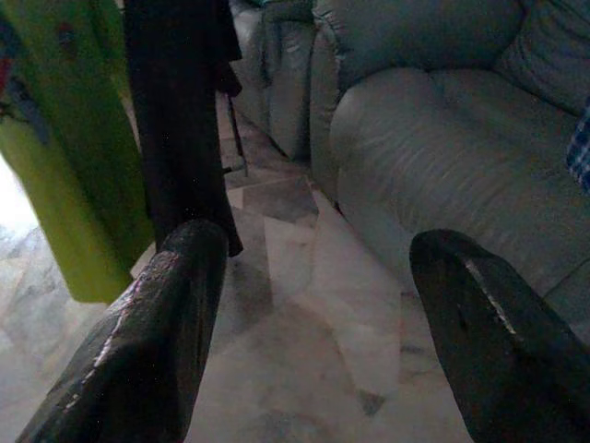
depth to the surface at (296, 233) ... 1056 mm
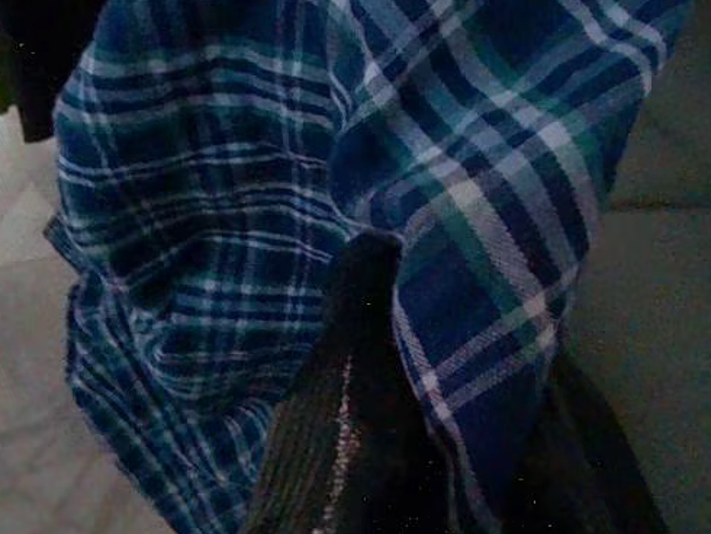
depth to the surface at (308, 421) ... 60 mm
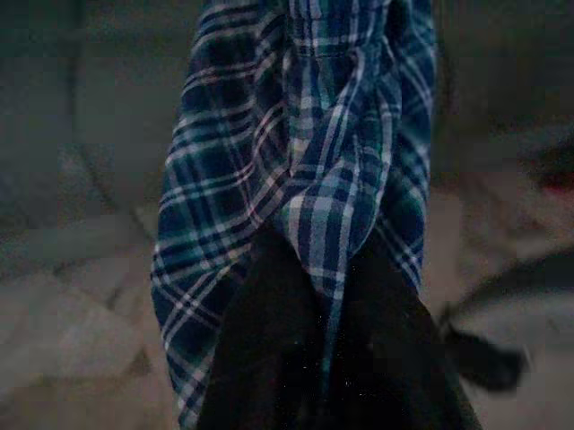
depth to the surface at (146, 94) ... 465 mm
